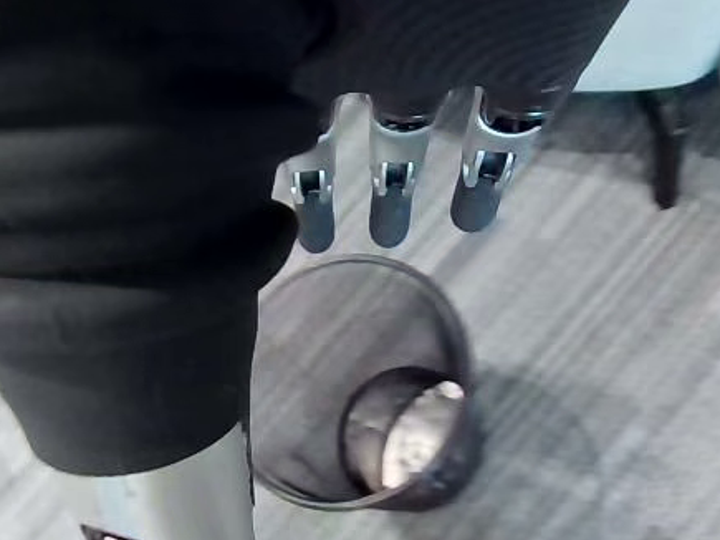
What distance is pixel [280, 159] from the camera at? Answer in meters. roughly 0.056 metres
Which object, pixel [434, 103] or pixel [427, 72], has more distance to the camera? pixel [434, 103]
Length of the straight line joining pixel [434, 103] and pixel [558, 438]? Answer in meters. roughly 0.522 metres
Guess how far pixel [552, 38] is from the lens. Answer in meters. roughly 0.071 metres
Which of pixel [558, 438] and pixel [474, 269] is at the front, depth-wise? pixel [558, 438]
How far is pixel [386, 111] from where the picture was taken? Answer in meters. roughly 0.136 metres
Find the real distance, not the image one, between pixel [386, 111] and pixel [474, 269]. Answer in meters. roughly 0.577 metres
